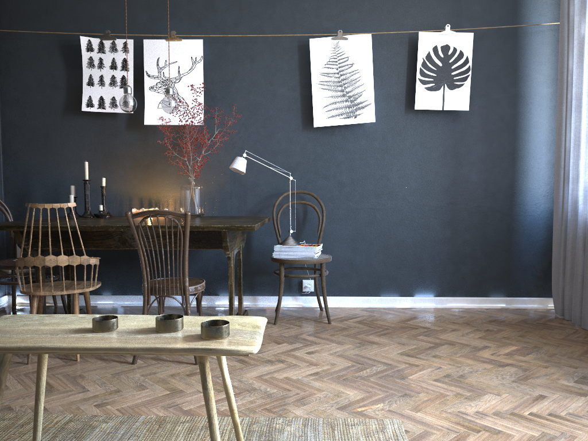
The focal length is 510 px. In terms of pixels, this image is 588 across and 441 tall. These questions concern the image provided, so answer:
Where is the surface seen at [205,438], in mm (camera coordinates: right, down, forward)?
(-322, 767, 1857)

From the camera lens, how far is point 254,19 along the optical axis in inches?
155

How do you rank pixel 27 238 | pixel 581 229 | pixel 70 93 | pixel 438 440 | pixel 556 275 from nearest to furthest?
1. pixel 438 440
2. pixel 27 238
3. pixel 581 229
4. pixel 556 275
5. pixel 70 93

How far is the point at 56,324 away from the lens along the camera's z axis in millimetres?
1369

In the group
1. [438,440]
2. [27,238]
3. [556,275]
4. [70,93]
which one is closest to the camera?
[438,440]

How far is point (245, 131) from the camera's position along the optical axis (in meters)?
3.98

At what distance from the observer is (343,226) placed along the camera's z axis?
13.2 ft

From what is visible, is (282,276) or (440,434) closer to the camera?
(440,434)

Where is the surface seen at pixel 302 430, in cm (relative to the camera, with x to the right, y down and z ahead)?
(3, 76, 192)

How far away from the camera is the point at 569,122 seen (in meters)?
3.60

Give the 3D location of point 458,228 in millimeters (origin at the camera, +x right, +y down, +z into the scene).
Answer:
(1285, 1, 3978)

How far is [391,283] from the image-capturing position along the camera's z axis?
4028mm

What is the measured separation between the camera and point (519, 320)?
3.60m

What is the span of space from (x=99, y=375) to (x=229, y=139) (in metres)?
2.10

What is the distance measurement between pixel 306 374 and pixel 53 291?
1.42 m

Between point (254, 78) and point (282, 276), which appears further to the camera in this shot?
point (254, 78)

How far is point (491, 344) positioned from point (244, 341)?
7.40 feet

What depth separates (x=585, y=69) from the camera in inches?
131

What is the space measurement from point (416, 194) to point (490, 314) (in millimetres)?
1053

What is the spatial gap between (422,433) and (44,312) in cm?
248

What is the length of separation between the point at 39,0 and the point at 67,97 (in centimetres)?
77

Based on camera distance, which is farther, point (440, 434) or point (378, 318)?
point (378, 318)

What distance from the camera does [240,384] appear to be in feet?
7.87
